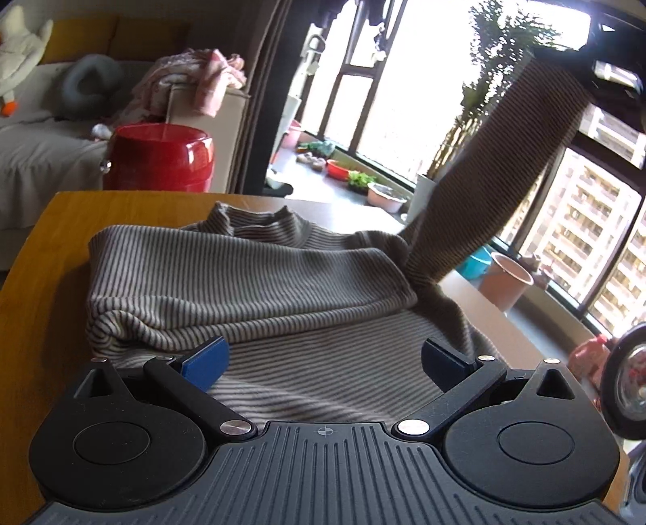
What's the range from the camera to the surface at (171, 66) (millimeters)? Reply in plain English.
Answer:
Seen from the camera, the surface at (171, 66) lies at a depth of 658 mm.
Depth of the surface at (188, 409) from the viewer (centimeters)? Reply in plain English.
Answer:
The z-distance from the camera to the surface at (188, 409) is 6.7 cm.
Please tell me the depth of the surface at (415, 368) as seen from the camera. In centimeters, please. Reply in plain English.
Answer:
The z-distance from the camera to the surface at (415, 368) is 21.7 cm.
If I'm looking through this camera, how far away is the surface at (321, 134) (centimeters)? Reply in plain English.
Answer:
The camera is separated from the surface at (321, 134) by 353.5 cm.
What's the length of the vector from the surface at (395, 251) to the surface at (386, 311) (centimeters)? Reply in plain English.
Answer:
A straight line from the surface at (395, 251) to the surface at (386, 311) would be 7.8 cm long.
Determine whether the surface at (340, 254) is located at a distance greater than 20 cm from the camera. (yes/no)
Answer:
yes
